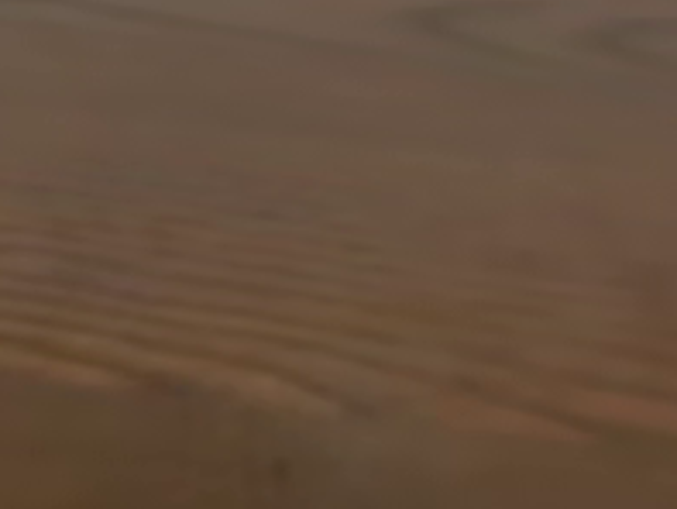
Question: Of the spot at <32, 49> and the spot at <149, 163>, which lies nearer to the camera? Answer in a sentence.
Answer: Looking at the spot at <32, 49> and the spot at <149, 163>, what sits nearer the lens is the spot at <149, 163>.

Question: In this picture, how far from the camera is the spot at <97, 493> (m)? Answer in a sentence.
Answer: The distance between the lens and the spot at <97, 493> is 0.307 metres.

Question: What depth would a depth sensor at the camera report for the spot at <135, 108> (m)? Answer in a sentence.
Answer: In camera coordinates, the spot at <135, 108> has a depth of 0.454 metres.

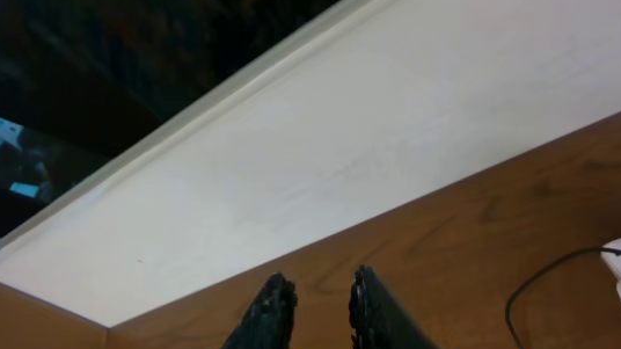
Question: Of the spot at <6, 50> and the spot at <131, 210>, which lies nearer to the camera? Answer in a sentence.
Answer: Looking at the spot at <6, 50> and the spot at <131, 210>, what sits nearer the lens is the spot at <131, 210>.

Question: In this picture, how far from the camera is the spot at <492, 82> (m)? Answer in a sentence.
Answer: The distance between the lens and the spot at <492, 82> is 0.552 metres.

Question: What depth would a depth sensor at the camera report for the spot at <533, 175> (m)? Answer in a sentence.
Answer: In camera coordinates, the spot at <533, 175> has a depth of 0.603 metres.

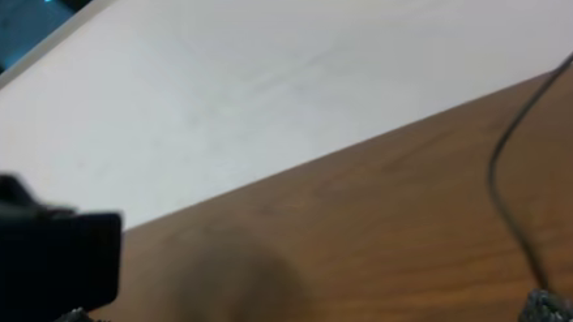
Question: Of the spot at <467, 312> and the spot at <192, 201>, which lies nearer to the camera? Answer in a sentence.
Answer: Looking at the spot at <467, 312> and the spot at <192, 201>, what sits nearer the lens is the spot at <467, 312>.

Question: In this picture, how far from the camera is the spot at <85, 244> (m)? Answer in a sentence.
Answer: The distance between the lens and the spot at <85, 244> is 0.305 metres.

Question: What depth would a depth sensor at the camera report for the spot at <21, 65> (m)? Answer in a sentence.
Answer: In camera coordinates, the spot at <21, 65> has a depth of 0.742 metres.

